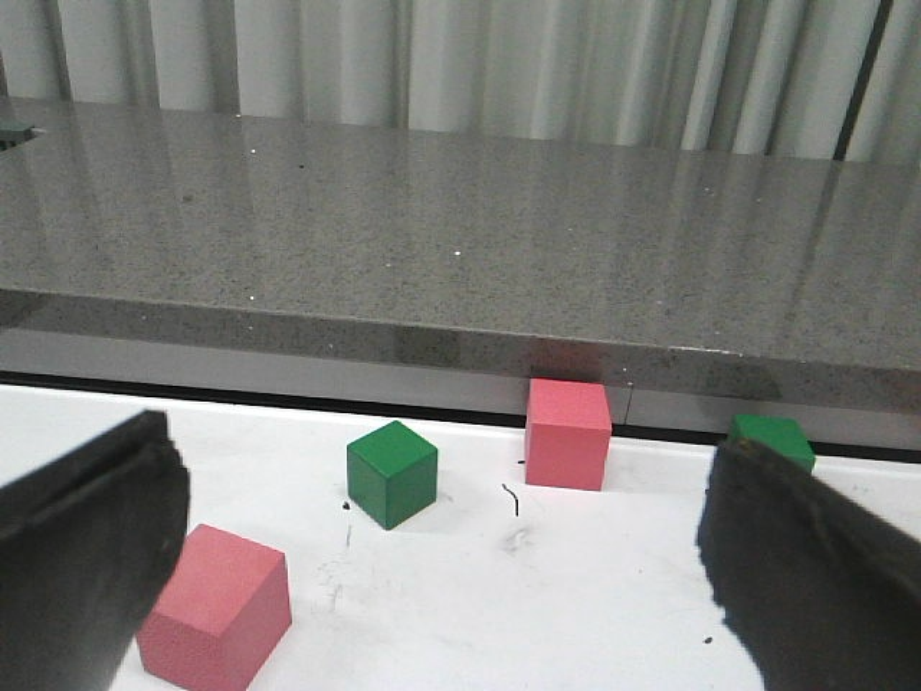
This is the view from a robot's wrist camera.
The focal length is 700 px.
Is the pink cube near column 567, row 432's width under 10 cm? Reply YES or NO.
YES
